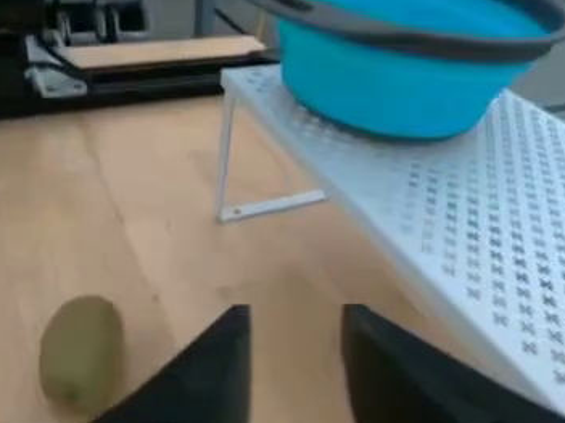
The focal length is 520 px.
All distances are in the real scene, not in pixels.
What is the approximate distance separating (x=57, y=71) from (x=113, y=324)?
39.2cm

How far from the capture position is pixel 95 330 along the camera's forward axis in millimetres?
300

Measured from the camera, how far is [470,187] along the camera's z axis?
0.310 metres

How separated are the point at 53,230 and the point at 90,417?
0.180 meters

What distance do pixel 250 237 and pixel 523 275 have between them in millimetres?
249

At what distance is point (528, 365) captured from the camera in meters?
0.207

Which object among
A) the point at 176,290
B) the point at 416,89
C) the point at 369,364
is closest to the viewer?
the point at 369,364

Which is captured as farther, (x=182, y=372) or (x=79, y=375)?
(x=79, y=375)

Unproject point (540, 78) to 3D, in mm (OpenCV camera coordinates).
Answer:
(1578, -820, 3349)

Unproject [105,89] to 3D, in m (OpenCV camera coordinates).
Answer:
(-0.207, -0.142, 0.595)

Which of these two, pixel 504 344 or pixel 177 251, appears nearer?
pixel 504 344

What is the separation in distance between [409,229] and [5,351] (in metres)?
0.265

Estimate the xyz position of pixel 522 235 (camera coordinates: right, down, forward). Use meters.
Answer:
(0.124, 0.013, 0.278)

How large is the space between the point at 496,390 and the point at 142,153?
50.3 cm

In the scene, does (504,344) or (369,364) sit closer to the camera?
(369,364)

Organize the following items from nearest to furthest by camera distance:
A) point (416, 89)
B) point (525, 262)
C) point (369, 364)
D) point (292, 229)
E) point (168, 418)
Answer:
point (168, 418)
point (369, 364)
point (525, 262)
point (416, 89)
point (292, 229)

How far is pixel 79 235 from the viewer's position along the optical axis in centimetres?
42.1

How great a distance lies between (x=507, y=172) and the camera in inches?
13.02

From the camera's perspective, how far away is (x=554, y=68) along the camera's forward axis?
351.4 cm

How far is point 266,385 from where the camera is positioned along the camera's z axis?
1.106 ft

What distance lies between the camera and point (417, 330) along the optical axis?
1.310 ft

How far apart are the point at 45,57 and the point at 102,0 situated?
1.649m

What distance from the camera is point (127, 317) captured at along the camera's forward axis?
0.362m
